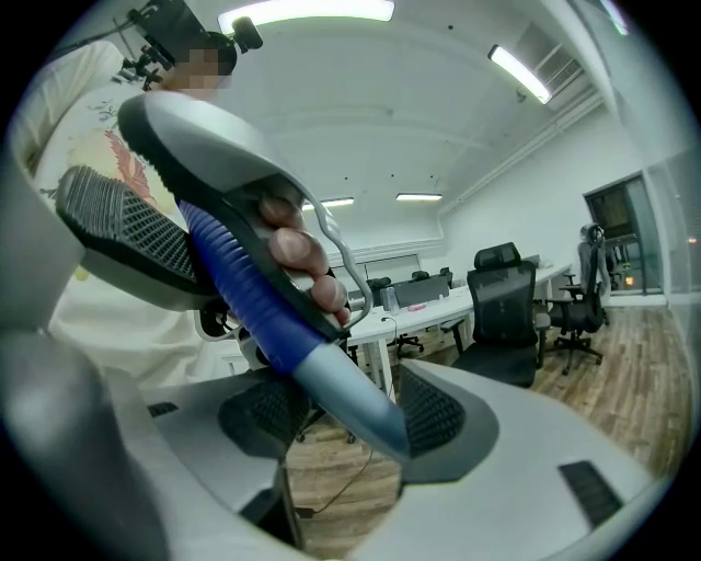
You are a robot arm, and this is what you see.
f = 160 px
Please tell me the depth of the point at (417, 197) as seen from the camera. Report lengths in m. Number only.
3.70
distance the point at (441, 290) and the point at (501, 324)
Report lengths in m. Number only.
0.93
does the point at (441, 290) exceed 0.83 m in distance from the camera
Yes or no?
yes
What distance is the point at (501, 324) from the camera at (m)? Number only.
1.07
